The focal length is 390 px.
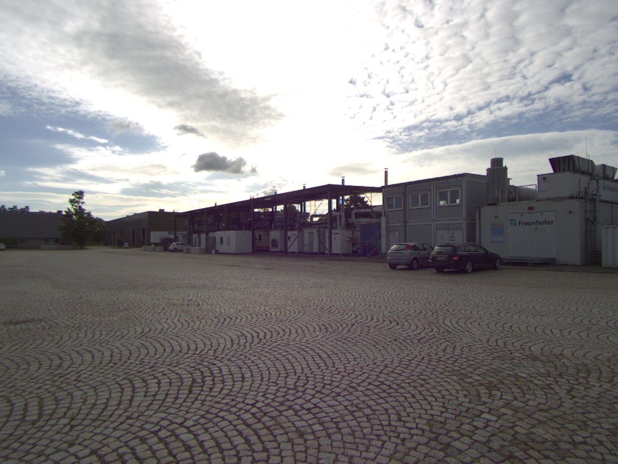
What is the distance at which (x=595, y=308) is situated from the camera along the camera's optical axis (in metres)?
8.22

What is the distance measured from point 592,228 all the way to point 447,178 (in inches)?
348

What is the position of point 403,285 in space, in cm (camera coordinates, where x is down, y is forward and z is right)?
(155, 1188, 282)

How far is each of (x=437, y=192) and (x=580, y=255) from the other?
1418 cm

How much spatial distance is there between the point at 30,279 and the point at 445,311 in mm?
13953

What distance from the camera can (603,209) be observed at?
24.5 meters

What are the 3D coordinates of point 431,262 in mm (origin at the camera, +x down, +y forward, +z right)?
(1482, 20137, 6217)

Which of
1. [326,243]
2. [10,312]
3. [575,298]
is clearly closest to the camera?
[10,312]

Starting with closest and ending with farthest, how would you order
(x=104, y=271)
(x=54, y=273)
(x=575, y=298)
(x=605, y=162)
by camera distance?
(x=575, y=298), (x=54, y=273), (x=104, y=271), (x=605, y=162)

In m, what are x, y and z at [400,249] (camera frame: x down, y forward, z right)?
(0.95, 22.12, 5.10)

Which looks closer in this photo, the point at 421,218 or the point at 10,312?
the point at 10,312

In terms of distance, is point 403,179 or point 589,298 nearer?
point 589,298

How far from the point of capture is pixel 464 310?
24.9 ft

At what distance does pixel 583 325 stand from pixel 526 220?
19.3 m

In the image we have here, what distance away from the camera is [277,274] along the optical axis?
53.7 ft

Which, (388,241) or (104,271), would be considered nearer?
(104,271)

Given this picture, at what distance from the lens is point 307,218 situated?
49.6m

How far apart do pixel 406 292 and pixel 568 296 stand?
3.78 metres

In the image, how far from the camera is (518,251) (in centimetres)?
2417

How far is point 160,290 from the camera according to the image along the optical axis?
10467 millimetres

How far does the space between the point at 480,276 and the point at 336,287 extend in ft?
28.0

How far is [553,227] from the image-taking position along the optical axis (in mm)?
22707

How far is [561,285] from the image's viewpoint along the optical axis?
43.3 ft
